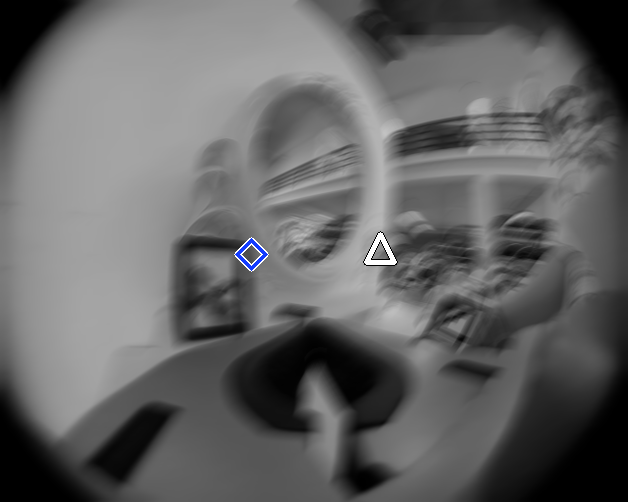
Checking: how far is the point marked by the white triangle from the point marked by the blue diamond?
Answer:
About 0.558 m
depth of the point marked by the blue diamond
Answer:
About 0.292 m
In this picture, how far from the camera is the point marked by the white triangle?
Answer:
About 0.645 m
